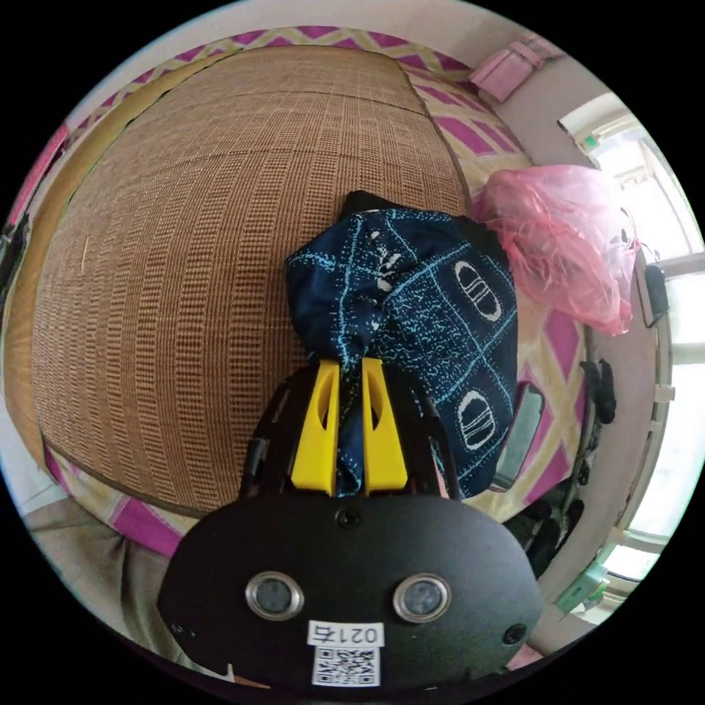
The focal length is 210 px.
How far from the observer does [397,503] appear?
0.154 feet

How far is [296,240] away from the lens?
0.519ft

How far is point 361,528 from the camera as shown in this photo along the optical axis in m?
0.042

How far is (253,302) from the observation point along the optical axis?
0.153 meters

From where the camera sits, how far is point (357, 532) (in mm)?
41

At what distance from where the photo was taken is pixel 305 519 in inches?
1.71

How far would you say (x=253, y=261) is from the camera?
15.1 centimetres

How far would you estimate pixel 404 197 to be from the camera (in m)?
0.179

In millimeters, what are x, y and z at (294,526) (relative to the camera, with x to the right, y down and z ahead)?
(-16, 43, 41)

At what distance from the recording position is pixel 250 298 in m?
0.152
